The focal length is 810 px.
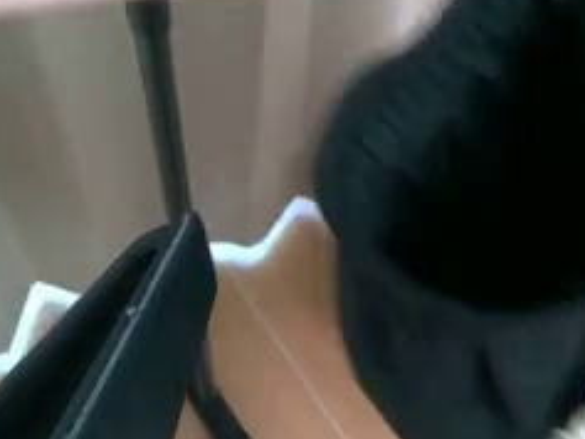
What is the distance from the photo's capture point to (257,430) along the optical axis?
4.126 feet

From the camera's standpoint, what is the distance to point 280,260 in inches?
56.54

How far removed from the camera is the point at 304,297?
139.6 centimetres

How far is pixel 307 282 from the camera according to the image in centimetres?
141.4
